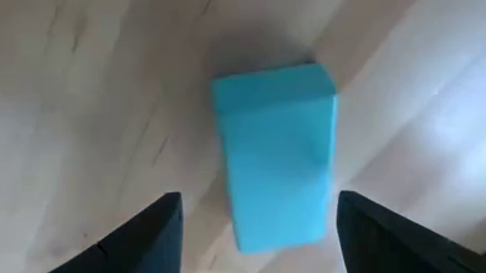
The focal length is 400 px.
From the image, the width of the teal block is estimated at 2.9 cm.
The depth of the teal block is 10.5 cm.
